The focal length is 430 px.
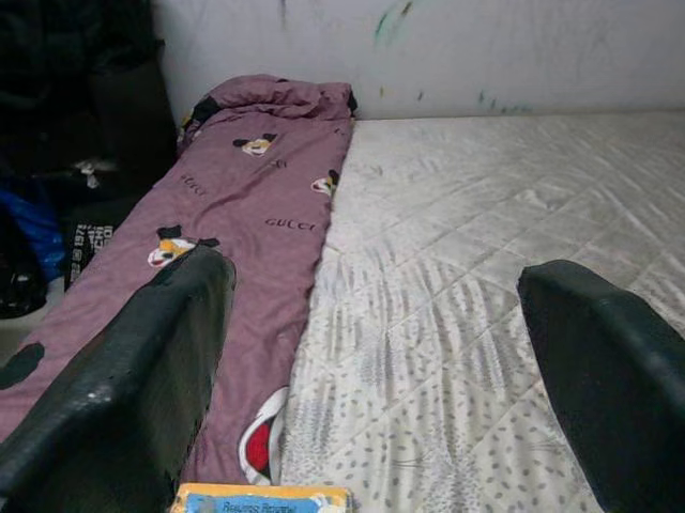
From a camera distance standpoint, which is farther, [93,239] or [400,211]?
[93,239]

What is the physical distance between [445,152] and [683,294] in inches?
24.34

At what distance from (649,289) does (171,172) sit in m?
0.98

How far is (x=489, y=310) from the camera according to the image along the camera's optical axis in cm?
62.3

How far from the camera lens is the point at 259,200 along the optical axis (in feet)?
2.94

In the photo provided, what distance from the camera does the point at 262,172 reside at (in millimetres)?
996

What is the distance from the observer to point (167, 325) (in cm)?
6.7

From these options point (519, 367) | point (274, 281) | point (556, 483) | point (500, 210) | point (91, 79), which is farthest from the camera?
point (91, 79)

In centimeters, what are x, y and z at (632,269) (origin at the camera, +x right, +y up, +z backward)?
(45.8, -2.9, -68.3)

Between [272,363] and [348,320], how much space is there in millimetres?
136

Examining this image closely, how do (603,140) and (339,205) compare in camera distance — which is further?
(603,140)

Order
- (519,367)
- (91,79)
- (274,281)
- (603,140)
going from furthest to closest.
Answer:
(603,140)
(91,79)
(274,281)
(519,367)

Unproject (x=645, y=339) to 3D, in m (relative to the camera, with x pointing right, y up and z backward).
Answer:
(0.046, -0.013, -0.066)

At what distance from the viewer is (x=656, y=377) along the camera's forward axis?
0.06 meters

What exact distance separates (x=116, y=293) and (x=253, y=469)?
395mm

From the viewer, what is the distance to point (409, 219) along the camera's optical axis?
33.24 inches

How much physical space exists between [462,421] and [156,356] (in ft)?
1.58

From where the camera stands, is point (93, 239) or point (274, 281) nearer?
point (274, 281)

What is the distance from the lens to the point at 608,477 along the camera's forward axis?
72 millimetres

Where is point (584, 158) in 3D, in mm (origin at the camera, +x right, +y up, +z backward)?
(582, 222, -1036)

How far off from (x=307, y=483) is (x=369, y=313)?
0.26 metres

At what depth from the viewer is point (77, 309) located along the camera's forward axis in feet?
2.16

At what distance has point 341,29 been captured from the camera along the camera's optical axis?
1239mm
